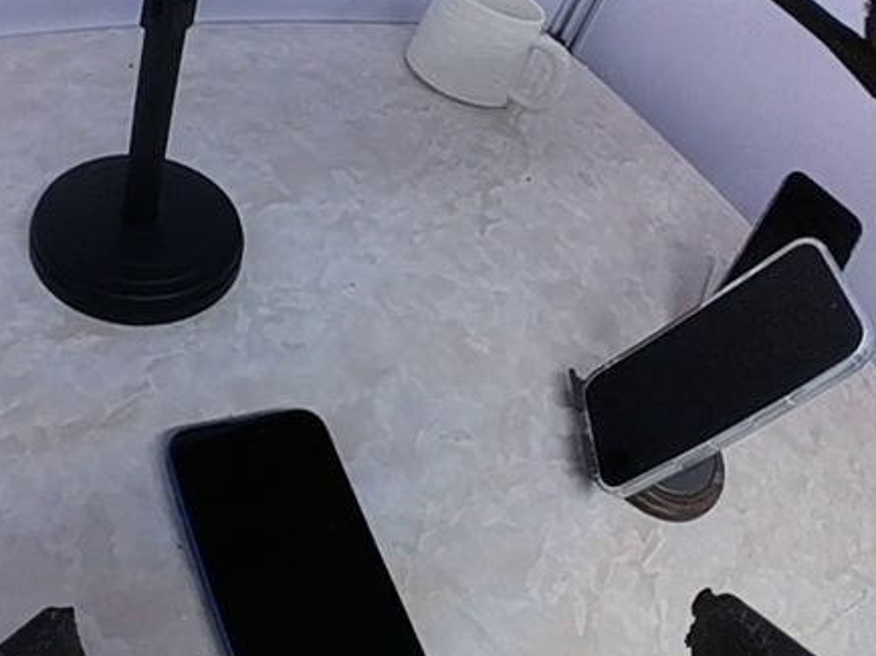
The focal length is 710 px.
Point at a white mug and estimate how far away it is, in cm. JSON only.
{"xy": [483, 35], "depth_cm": 52.8}
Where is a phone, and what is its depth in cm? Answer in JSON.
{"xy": [725, 364], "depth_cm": 30.3}
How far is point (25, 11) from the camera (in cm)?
47.0
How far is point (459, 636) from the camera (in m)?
0.268
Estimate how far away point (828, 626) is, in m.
0.322
